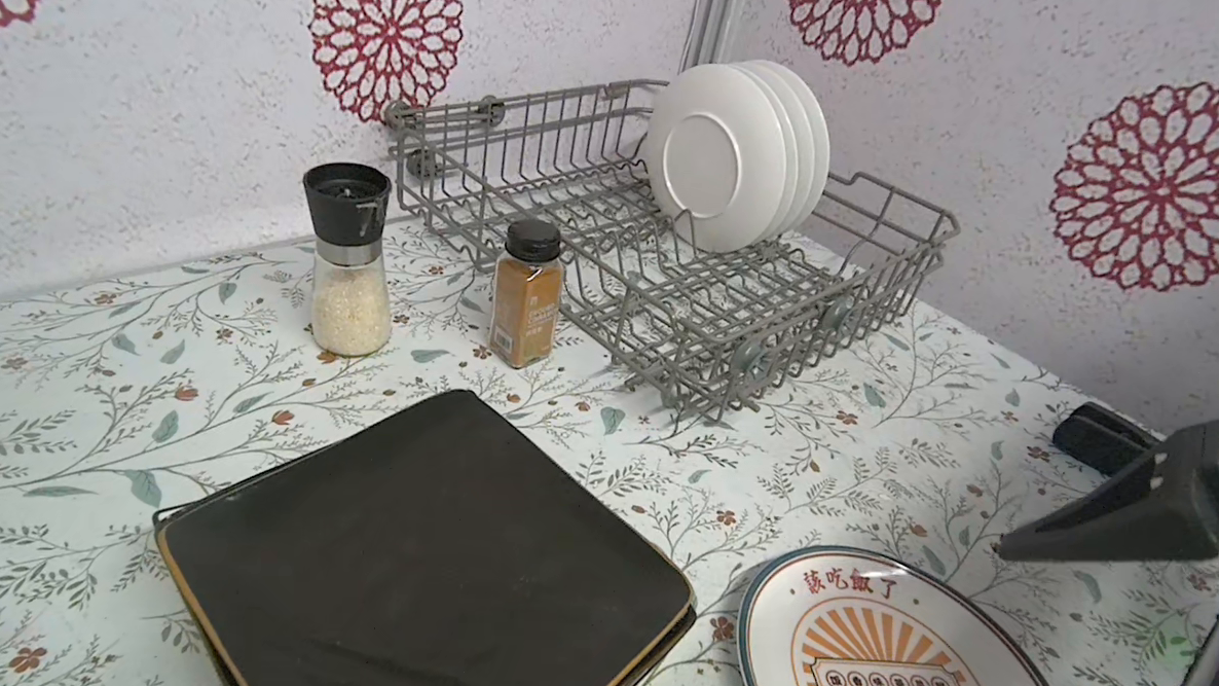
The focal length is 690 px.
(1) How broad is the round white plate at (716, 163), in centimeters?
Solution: Maybe 15.4cm.
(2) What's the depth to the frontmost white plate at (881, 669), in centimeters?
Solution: Its depth is about 39.9cm.
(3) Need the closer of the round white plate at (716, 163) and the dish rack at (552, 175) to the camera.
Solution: the round white plate
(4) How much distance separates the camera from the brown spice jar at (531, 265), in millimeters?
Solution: Its depth is about 530mm.
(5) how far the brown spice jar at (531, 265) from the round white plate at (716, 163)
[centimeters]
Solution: Roughly 29.9cm in a straight line.
